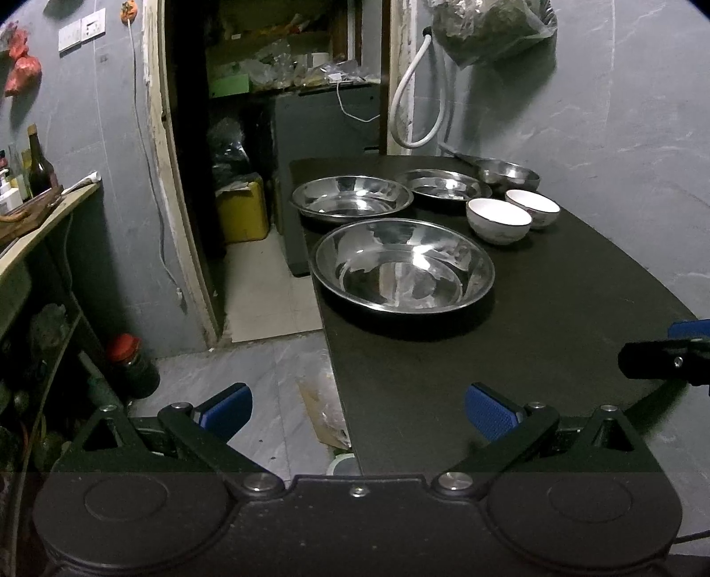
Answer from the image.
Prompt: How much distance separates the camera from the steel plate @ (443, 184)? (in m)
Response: 0.528 meters

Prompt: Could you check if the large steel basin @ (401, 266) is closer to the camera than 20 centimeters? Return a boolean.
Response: False

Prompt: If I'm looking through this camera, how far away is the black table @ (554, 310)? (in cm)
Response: 28.4 centimeters

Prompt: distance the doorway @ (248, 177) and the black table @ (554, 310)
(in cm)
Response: 178.8 centimeters

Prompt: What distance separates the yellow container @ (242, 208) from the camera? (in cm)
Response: 175.2 centimeters

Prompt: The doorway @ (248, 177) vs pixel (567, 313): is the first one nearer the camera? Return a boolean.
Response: False

